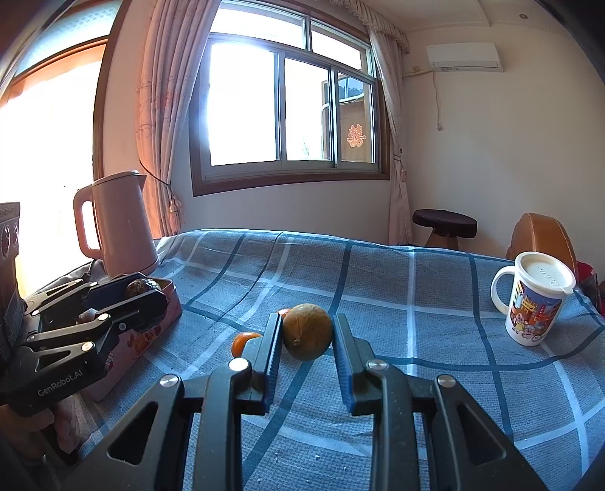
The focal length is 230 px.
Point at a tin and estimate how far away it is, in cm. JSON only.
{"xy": [172, 302], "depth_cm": 28.0}
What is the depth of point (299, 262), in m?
0.382
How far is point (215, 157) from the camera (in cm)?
120.6
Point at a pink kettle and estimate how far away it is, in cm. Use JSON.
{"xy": [114, 223], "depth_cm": 35.8}
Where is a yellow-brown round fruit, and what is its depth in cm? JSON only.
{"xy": [307, 336], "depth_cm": 10.4}
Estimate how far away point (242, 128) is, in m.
1.252
